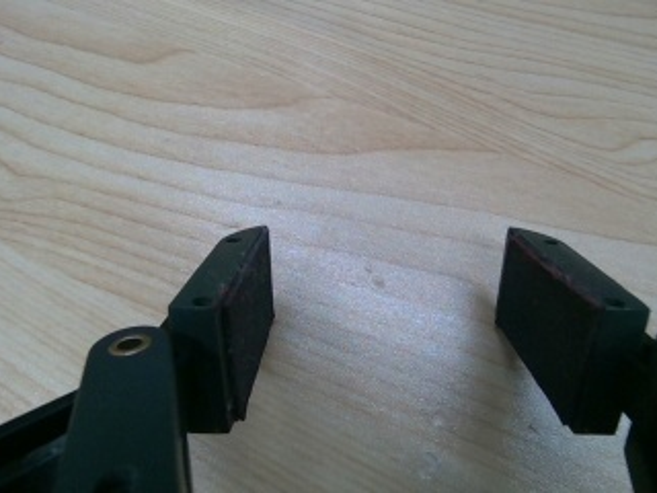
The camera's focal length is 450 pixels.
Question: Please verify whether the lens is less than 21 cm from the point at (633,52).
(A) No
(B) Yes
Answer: (B) Yes

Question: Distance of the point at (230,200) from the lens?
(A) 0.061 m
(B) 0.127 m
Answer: (B) 0.127 m

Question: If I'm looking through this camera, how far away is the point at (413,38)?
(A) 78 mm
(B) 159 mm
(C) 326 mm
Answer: (B) 159 mm

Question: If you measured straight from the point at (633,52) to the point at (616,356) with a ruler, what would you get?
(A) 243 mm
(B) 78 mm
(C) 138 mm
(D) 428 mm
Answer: (C) 138 mm

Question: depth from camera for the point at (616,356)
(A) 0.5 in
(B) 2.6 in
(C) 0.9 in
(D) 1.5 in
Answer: (B) 2.6 in

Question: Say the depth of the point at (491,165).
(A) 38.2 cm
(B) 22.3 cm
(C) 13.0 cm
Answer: (C) 13.0 cm

